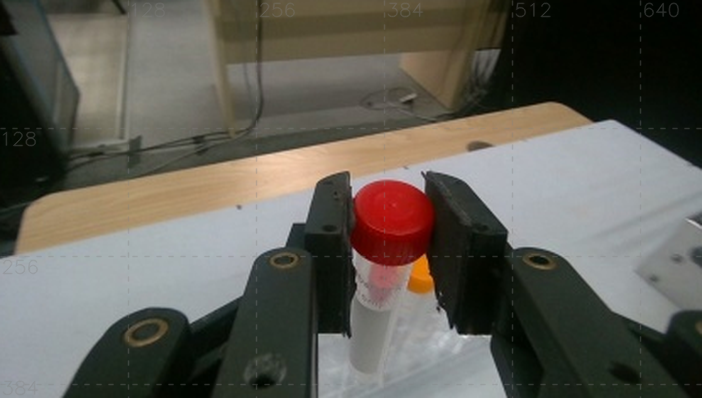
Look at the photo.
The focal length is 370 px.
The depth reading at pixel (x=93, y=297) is 28.6 centimeters.
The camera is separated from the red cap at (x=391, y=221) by 9.7 centimeters.
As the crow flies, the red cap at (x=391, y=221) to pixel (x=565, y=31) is 144.3 centimeters.
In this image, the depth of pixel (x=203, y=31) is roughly 256.1 centimeters.
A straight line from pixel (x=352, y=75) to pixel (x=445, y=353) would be 216.1 centimeters long.
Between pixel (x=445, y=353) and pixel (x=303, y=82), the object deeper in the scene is pixel (x=303, y=82).
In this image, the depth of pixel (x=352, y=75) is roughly 225.4 centimeters.
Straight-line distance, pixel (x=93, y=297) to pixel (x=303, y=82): 199.3 centimeters.
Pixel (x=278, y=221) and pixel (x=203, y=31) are 268.2 centimeters apart.
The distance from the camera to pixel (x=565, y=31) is 122.0 centimeters.
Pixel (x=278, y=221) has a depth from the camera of 36.4 centimeters.
